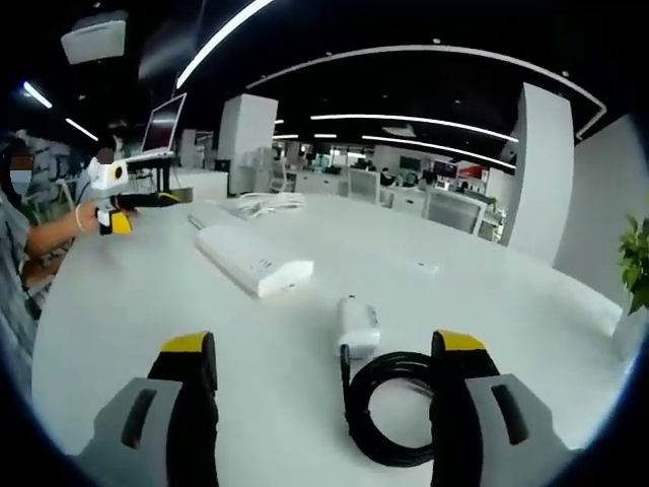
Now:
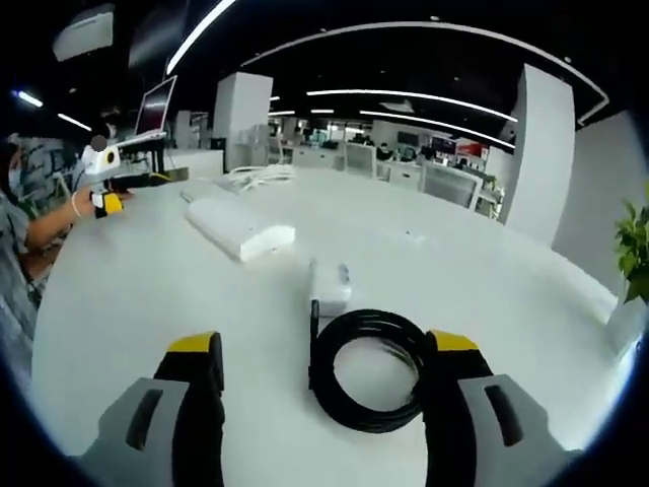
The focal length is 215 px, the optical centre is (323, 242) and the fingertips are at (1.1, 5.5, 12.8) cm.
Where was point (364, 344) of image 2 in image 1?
[394, 384]
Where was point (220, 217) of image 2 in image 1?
[229, 242]
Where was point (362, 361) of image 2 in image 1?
[393, 400]
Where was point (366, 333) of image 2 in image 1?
[396, 374]
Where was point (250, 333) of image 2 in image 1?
[273, 373]
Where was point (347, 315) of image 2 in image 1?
[378, 359]
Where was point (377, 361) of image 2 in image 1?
[407, 400]
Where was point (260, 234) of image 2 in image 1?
[278, 270]
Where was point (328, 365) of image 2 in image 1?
[365, 409]
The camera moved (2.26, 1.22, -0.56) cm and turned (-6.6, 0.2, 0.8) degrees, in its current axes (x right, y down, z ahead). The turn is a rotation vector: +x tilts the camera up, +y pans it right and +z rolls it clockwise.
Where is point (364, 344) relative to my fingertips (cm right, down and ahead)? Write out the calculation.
Same point in image 1: (394, 384)
Lens distortion: too large to triangulate
Depth ≈ 15.4 cm
Right of the camera ≈ 3.3 cm
Down from the camera ≈ 8.1 cm
From the fingertips = (right, down, depth) − fingertips = (3.3, 8.1, 15.4) − (1.1, 5.5, 12.8) = (2.2, 2.6, 2.6) cm
Would closing now pinch that exact spot? no
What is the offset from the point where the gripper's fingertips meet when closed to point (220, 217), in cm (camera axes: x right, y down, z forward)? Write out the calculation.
Same point in image 1: (229, 242)
Lens distortion: too large to triangulate
Depth ≈ 30.1 cm
Right of the camera ≈ -15.7 cm
Down from the camera ≈ -3.8 cm
From the fingertips = (right, down, depth) − fingertips = (-15.7, -3.8, 30.1) − (1.1, 5.5, 12.8) = (-16.8, -9.3, 17.3) cm
Would closing now pinch that exact spot? no
